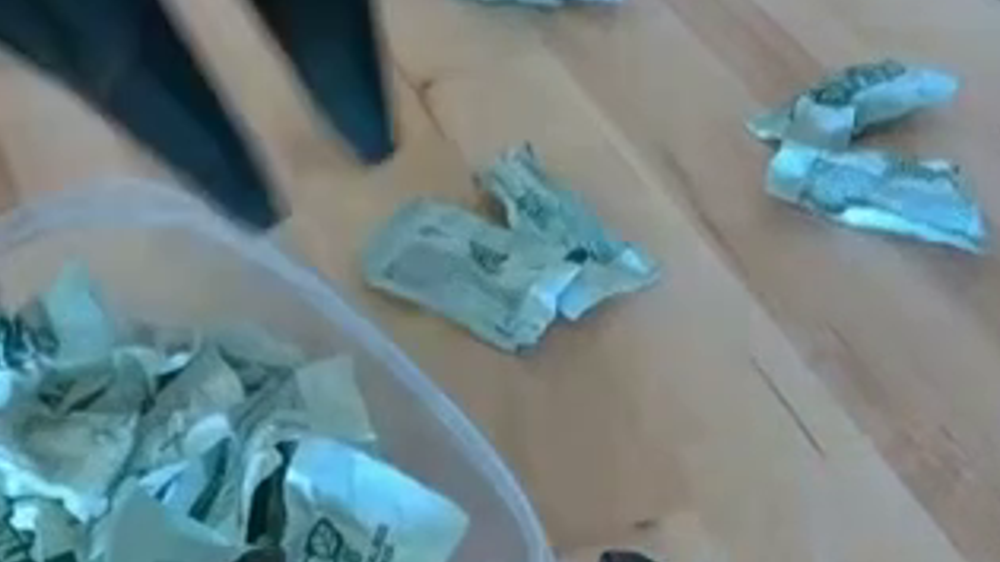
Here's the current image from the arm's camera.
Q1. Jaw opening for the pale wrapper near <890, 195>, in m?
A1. My estimate is 0.021 meters.

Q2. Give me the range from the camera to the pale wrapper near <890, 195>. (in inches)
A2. About 10.4 inches from the camera.

